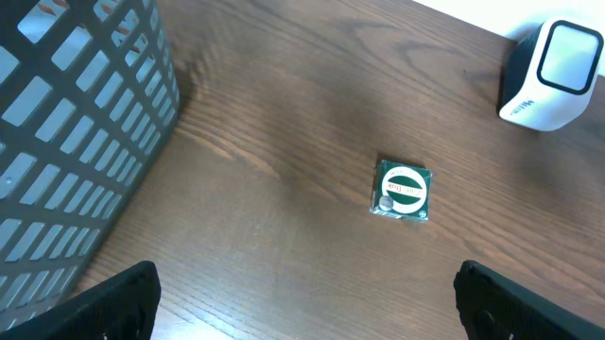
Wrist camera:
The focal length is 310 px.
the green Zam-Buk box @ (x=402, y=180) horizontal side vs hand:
Right
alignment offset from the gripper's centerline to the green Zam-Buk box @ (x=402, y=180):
Right 11.6 centimetres and down 10.0 centimetres
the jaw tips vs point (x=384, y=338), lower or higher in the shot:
Higher
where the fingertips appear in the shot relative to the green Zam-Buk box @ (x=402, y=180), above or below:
Below
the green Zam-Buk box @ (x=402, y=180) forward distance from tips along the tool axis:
25.3 centimetres
